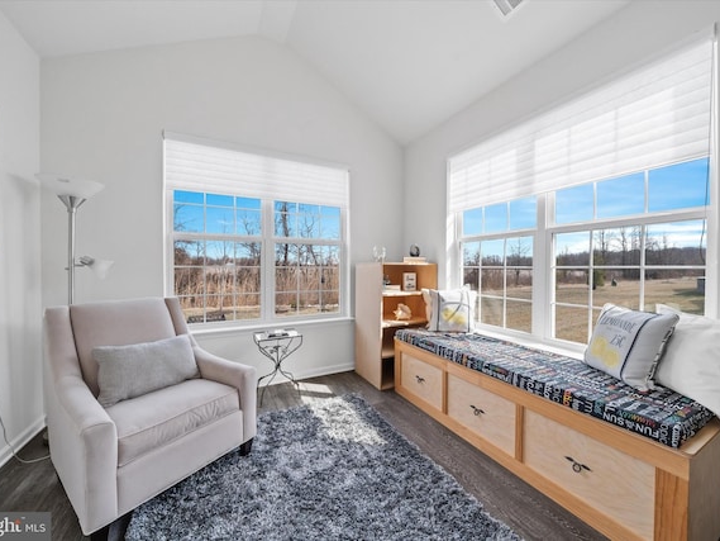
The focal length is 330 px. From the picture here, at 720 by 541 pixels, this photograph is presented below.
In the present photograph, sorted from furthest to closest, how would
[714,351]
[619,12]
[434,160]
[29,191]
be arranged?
[434,160] > [29,191] > [619,12] > [714,351]

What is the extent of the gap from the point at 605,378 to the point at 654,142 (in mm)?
1327

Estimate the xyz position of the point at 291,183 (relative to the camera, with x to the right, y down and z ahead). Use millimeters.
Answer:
(-670, -865, 3267)

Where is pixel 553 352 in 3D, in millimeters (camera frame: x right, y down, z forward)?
(1327, 561, 2210)

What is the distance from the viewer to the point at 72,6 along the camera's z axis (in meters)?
2.08

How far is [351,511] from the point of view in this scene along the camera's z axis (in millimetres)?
1555

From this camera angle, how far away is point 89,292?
251 cm

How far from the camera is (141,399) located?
175cm

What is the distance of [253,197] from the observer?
3098mm

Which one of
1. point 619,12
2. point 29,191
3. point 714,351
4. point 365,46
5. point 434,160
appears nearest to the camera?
point 714,351

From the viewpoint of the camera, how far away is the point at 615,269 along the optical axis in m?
2.06

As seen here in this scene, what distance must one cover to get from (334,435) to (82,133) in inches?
112

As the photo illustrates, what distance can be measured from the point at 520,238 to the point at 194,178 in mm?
2793

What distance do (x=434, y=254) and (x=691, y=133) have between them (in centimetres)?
204

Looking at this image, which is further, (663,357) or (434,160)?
(434,160)

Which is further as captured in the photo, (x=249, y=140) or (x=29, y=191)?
(x=249, y=140)

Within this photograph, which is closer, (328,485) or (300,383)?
(328,485)

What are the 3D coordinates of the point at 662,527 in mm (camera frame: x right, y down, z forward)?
(1171, 993, 1239)

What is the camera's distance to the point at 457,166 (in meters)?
3.14

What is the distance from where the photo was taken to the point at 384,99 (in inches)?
130

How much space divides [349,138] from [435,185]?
1.05m

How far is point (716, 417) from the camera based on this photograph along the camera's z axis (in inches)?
55.0

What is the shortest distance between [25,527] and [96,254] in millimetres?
1718
